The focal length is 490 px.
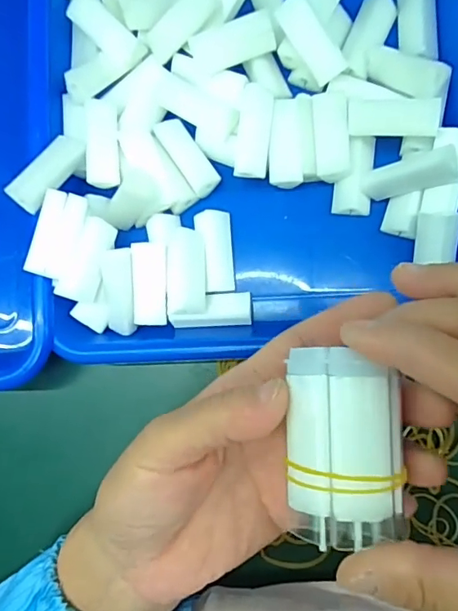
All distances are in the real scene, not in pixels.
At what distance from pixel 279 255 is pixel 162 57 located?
0.13m

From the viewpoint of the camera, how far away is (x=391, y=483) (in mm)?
157

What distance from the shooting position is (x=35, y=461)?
1.035 feet

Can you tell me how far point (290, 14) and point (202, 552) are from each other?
0.26 metres

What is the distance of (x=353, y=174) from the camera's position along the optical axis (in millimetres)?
270

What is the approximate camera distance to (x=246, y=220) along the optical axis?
0.29 meters

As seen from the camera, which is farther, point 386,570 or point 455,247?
point 455,247

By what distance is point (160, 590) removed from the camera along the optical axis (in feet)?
0.67

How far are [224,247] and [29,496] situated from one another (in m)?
0.20

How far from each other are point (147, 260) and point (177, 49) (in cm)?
12.5

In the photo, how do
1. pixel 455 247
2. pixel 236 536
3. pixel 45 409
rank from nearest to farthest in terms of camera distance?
pixel 236 536 → pixel 455 247 → pixel 45 409

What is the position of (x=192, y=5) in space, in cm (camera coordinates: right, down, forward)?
(-2.0, -16.6, 27.6)

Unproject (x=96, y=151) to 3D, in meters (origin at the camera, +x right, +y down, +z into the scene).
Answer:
(-0.074, -0.086, 0.278)

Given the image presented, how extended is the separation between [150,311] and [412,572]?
0.593 feet

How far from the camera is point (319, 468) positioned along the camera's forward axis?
15.7cm

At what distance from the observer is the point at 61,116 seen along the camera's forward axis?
29.0 cm

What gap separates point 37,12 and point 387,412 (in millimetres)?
288

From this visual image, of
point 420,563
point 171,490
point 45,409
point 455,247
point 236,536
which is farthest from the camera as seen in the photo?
point 45,409

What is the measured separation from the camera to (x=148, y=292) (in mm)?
275

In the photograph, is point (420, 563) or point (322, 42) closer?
point (420, 563)

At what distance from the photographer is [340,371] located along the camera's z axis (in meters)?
0.16

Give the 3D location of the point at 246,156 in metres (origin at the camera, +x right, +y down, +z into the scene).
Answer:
(0.010, -0.081, 0.269)

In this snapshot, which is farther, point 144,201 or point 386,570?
point 144,201
